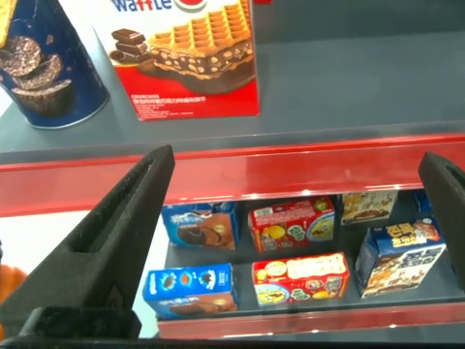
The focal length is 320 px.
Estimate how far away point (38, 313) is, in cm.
6.1
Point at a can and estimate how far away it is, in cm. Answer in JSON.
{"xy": [20, 35], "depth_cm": 18.9}
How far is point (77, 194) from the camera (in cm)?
23.1
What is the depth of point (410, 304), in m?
0.55
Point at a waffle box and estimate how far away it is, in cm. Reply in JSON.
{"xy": [177, 43], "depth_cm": 19.4}
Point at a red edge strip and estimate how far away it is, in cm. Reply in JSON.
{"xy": [449, 313], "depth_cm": 55.8}
